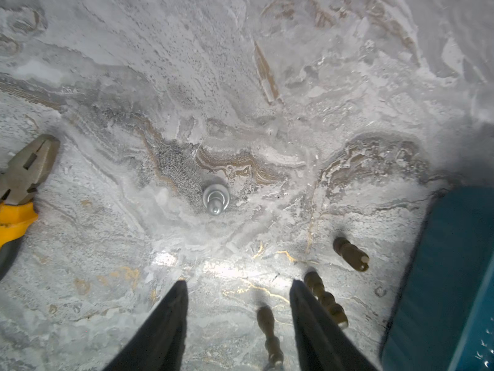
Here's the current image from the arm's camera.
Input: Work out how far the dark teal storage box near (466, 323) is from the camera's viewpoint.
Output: About 16 cm.
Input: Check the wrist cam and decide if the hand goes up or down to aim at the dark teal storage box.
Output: Down.
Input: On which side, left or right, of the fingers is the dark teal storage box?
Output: Right.
